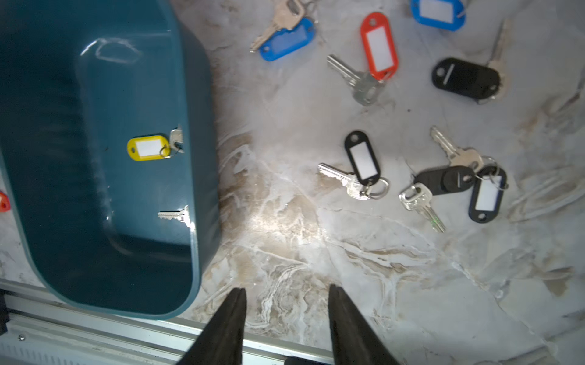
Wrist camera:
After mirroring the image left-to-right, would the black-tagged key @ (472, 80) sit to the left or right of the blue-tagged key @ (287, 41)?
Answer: left
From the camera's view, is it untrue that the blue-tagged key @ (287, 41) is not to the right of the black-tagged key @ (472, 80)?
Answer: no
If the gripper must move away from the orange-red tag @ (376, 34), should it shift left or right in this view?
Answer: left
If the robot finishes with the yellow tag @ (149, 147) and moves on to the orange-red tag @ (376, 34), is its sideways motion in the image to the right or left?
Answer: right
